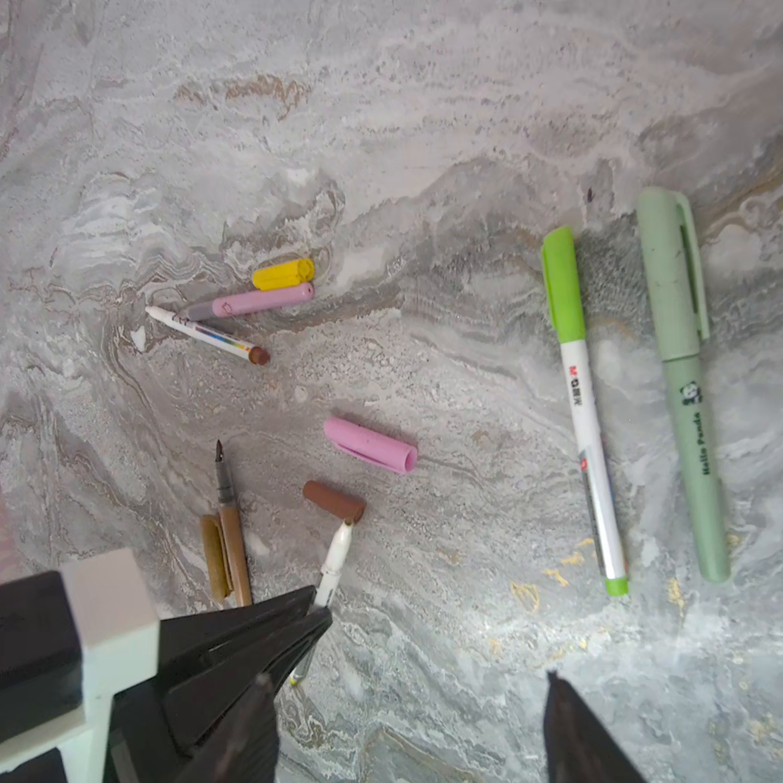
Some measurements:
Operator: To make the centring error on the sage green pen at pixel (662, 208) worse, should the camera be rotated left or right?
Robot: left
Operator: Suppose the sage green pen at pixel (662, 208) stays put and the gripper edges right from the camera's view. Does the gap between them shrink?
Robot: yes
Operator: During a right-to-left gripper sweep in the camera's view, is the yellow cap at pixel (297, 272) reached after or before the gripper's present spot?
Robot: after
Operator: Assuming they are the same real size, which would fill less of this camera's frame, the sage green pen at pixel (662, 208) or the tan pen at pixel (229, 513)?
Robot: the tan pen
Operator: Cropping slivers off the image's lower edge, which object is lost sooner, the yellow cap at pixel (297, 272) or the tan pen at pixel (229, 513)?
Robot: the tan pen
